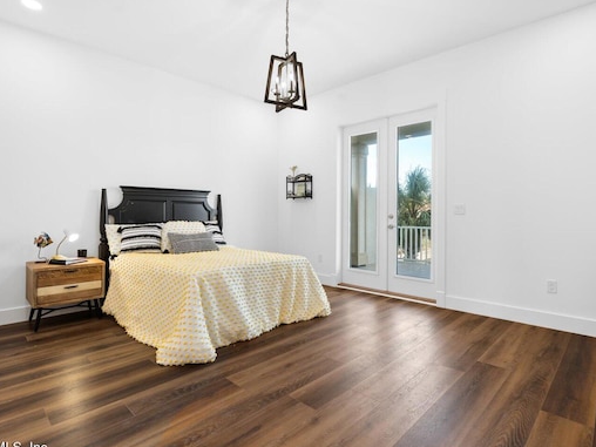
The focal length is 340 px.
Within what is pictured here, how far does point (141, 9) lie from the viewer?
3035mm

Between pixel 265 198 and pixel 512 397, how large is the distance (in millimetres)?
4197

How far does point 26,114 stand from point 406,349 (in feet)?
13.5

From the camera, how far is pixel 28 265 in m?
3.17

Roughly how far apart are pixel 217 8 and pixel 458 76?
261 cm

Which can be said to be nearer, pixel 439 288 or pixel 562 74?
pixel 562 74

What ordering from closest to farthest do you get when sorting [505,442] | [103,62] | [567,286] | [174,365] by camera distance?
[505,442] → [174,365] → [567,286] → [103,62]

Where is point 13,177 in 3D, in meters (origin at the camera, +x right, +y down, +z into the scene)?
(-2.74, -0.44, 3.24)

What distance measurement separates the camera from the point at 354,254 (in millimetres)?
4950

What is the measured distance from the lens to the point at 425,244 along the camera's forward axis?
13.6 feet

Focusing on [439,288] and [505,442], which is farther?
[439,288]

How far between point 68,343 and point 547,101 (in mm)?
4741

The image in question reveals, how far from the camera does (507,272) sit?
3.43 m

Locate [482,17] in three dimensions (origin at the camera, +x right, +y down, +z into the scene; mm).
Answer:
(1731, -1936, 3162)

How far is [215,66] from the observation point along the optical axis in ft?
13.7

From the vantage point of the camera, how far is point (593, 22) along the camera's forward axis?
9.72 feet

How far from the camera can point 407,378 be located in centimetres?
219

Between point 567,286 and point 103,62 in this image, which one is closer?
point 567,286

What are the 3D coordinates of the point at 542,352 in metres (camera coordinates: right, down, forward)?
(1.87, 0.98, 2.62)

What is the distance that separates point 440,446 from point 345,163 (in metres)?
3.89

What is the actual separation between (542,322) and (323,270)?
271cm

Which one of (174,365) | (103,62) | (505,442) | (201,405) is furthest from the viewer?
(103,62)

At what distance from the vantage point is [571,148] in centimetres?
307
